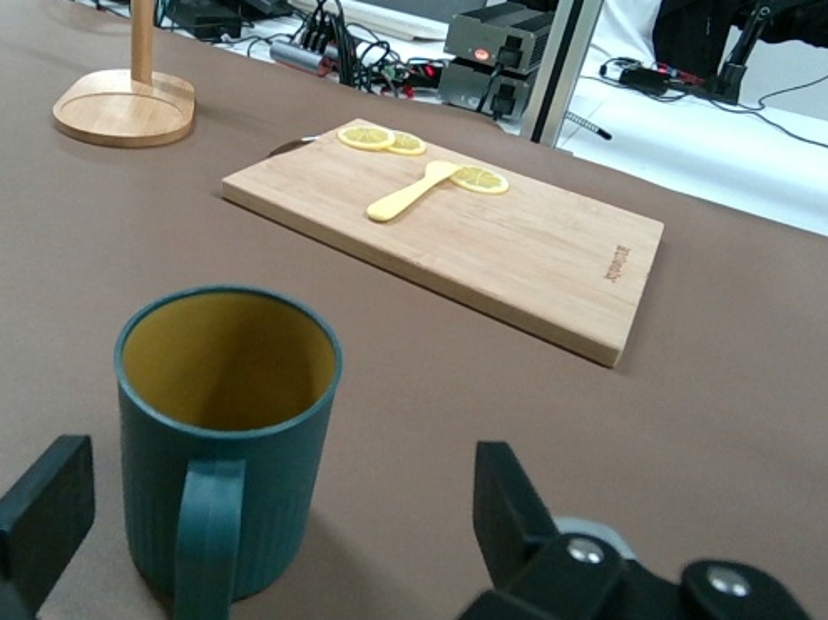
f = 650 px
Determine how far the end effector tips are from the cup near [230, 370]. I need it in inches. It measures 5.0 in.
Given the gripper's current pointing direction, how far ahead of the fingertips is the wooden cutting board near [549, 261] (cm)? 33.8 cm along the approach axis.
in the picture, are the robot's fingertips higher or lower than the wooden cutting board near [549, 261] The robot's fingertips are lower in the picture.
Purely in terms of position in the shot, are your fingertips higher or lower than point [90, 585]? In the shot, the fingertips appear higher than point [90, 585].
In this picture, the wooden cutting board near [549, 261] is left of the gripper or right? Going by the photo, right.
